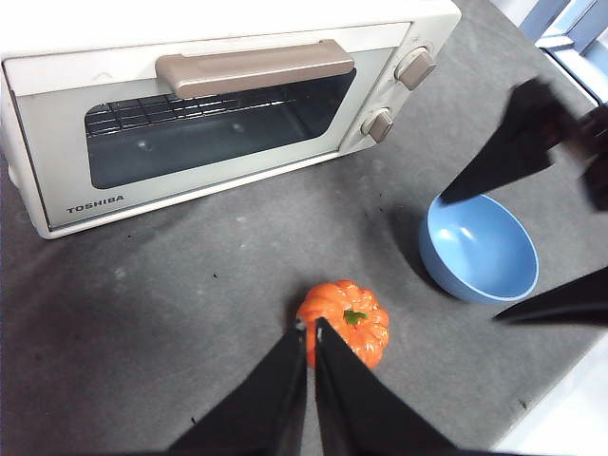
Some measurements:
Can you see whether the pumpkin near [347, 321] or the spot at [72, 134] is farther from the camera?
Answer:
I think the pumpkin near [347, 321].
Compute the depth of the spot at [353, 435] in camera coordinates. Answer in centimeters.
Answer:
The depth is 6.8 centimeters.
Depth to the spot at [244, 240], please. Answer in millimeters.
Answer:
Looks like 427 millimeters.
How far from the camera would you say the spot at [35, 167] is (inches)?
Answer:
10.7 inches.
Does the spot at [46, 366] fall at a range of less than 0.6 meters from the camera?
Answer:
yes
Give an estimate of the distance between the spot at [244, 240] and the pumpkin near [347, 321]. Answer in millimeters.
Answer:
It comes to 132 millimeters.
